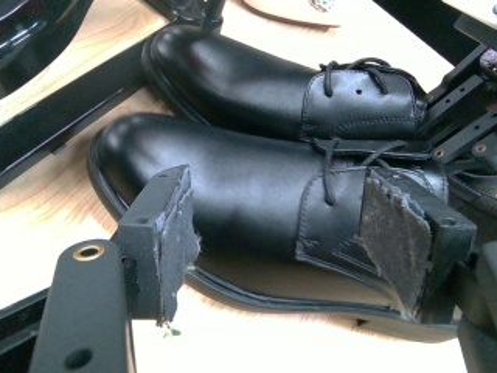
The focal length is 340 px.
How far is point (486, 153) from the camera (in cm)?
18.4
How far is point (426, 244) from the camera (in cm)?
7.5
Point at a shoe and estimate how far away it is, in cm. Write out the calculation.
Position in the image: (243, 90)
Edge pixels: (144, 66), (422, 116)
Size in pixels = √((422 - 144)² + (116 - 66)²) = 282 px
Actual size ≈ 20.0 cm
Distance = focal length · actual size / size in pixels = 340 · 20.0 / 282 = 24.1 cm
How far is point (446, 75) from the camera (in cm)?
22.3
